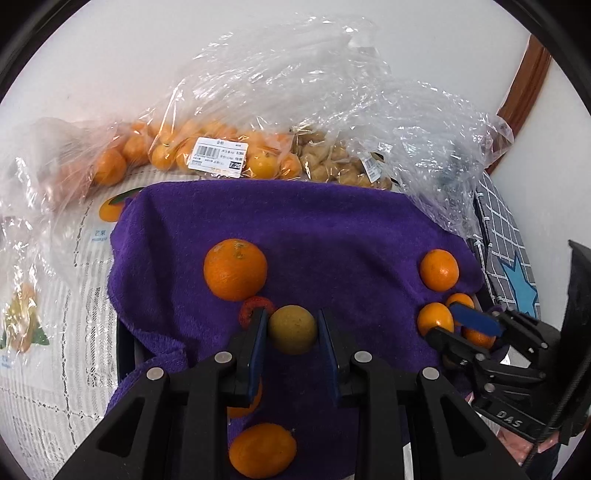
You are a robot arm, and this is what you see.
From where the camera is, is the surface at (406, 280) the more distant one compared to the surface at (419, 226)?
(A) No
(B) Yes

A

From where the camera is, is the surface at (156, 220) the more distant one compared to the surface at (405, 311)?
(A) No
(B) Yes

A

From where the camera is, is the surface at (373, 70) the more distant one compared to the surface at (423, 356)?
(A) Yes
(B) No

A

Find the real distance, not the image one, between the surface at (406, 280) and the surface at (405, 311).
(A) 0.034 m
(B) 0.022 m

A

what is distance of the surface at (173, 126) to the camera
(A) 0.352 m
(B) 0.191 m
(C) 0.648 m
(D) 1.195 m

B

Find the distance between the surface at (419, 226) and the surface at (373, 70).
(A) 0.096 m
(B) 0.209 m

B

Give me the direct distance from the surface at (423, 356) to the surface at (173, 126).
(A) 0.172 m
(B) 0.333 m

B

